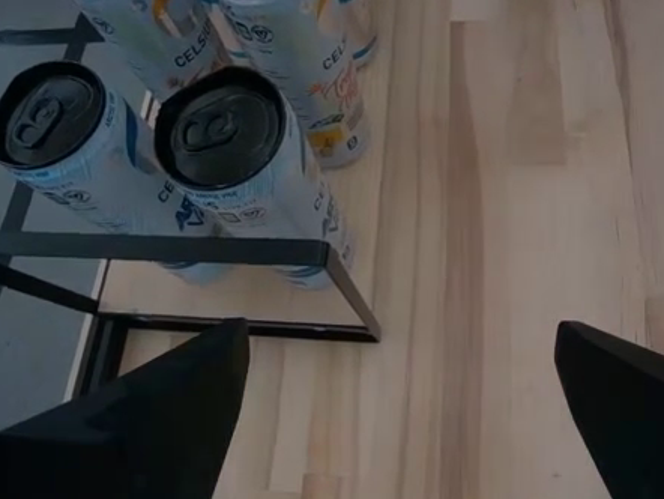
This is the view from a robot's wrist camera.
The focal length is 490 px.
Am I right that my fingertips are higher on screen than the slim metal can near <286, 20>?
No.

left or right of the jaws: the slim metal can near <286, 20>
Easy: left.

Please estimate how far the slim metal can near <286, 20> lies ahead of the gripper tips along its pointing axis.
That'd be 15.4 cm.

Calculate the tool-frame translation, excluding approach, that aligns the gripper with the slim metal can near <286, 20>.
Shift 5.1 cm to the left and 8.5 cm up.

